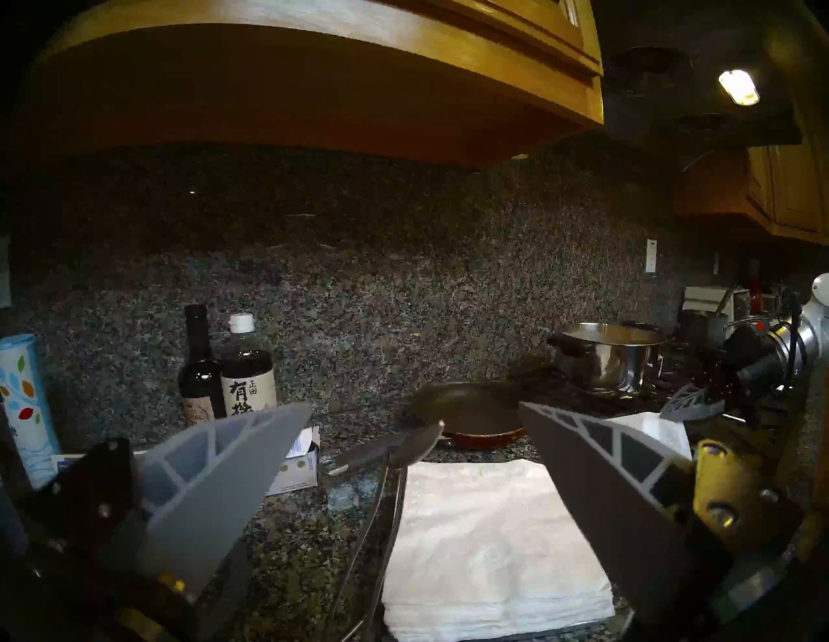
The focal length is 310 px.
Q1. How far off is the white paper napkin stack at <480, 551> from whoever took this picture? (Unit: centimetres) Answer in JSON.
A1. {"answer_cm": 23.1}

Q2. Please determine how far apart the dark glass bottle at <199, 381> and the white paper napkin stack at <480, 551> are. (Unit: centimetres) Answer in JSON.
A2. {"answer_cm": 38.8}

